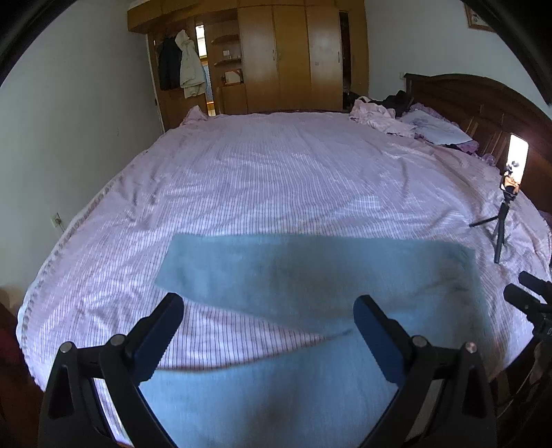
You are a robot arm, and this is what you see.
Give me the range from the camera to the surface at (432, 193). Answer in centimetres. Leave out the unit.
47.7
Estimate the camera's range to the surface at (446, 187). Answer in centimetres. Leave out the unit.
50.2
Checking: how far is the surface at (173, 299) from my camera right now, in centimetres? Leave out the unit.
9.6
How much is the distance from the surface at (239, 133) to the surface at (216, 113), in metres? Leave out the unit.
2.018
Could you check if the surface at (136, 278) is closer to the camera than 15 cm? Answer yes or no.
no
